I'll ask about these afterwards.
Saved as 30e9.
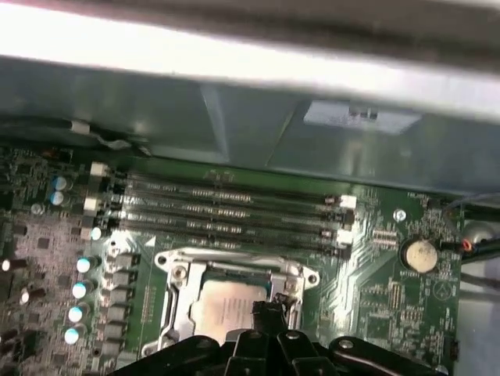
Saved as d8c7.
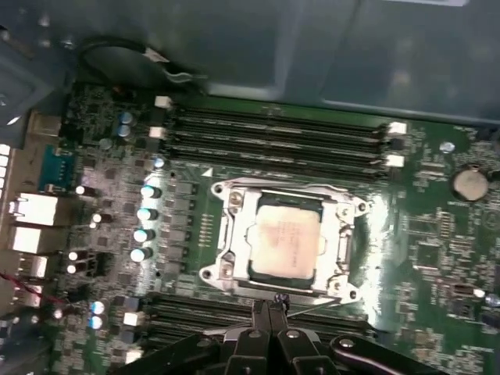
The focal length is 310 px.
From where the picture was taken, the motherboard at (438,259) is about 19.9cm away.
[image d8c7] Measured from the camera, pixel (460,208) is 20.1cm away.
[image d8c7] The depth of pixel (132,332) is 18.3cm.
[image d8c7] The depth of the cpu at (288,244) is 19.5cm.
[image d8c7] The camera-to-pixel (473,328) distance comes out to 19.4cm.
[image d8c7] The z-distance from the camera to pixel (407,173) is 20.5cm.
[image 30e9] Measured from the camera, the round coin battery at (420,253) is 19.4cm away.
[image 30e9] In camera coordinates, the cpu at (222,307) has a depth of 18.5cm.
